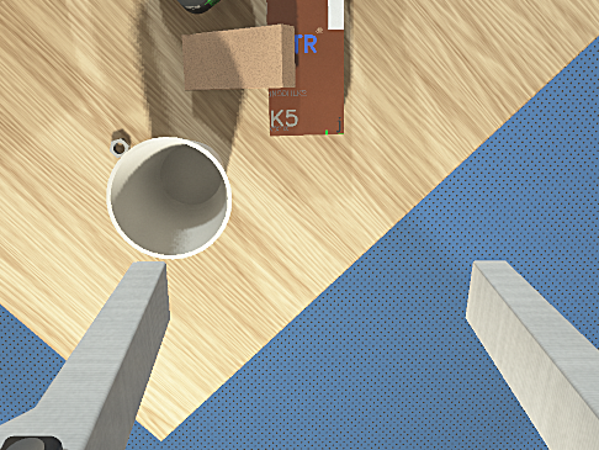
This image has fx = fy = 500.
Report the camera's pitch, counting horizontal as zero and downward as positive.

74 deg

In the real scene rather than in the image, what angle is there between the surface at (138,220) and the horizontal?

83 deg

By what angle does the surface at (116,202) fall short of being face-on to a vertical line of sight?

81 deg

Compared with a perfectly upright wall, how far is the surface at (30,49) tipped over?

90 deg

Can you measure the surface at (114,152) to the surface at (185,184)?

7 centimeters

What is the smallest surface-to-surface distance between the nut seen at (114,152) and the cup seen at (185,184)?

3 centimeters

